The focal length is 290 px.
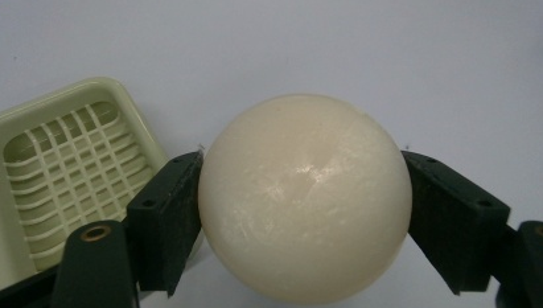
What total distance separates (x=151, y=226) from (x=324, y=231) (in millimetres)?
41

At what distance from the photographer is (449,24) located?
271 millimetres

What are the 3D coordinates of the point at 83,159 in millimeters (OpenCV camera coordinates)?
(-111, 3, 168)

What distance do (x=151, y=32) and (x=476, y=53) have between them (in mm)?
286

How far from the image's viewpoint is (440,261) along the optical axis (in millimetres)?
78

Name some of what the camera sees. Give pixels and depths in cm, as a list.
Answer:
- tray (62, 173): 16.2 cm
- ball (305, 196): 7.3 cm

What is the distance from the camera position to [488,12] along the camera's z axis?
0.930 ft

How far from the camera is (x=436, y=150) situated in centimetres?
20.2

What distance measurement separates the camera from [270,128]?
0.082 meters

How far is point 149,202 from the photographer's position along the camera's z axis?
0.228 feet

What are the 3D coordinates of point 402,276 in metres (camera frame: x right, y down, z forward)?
(0.073, 0.068, 0.159)

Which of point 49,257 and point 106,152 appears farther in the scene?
point 106,152

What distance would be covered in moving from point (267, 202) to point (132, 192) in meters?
0.116

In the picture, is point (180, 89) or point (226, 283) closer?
point (226, 283)

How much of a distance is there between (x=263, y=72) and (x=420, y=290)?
0.181m

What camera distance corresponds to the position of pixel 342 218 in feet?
0.235

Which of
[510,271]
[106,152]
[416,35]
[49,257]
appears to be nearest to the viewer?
[510,271]

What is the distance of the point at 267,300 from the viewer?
150 millimetres
